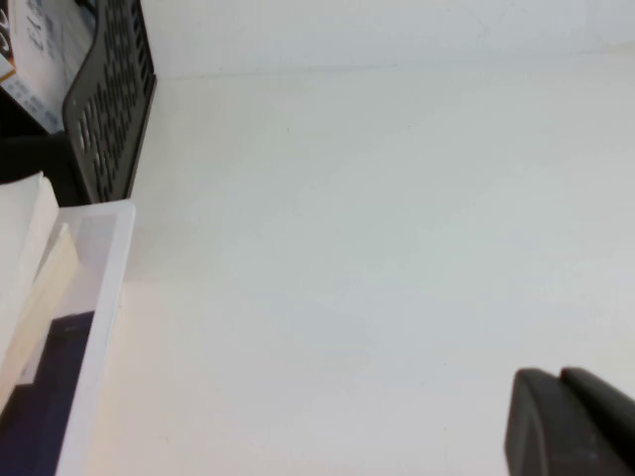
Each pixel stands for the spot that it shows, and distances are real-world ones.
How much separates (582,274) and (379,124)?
0.216 meters

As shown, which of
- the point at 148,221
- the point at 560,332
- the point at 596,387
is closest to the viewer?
the point at 596,387

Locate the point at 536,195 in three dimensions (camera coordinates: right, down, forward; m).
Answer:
(0.155, -0.039, 0.425)

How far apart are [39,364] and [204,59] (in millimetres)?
390

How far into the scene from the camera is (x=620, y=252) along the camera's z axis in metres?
0.378

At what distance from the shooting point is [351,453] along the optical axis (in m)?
0.274

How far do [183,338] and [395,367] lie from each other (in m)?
0.116

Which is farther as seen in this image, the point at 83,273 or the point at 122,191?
the point at 122,191

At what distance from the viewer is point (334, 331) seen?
330 mm

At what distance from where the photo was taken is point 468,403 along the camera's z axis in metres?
0.295

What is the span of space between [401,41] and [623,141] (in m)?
0.223

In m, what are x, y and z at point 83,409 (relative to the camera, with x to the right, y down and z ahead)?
(-0.092, 0.063, 0.242)

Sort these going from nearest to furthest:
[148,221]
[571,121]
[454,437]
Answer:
[454,437] → [148,221] → [571,121]

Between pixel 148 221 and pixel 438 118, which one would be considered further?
pixel 438 118

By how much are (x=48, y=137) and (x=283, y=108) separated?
25.4 cm

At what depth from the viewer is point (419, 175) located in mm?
448

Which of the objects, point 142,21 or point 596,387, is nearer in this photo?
point 596,387

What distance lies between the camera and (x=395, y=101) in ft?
1.768

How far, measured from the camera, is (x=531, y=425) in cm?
10.3

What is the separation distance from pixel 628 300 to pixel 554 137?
184mm

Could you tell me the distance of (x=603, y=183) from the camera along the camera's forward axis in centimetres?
43.5

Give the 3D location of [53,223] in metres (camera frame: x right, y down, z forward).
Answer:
(-0.125, -0.013, 0.289)

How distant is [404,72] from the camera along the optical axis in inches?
22.98
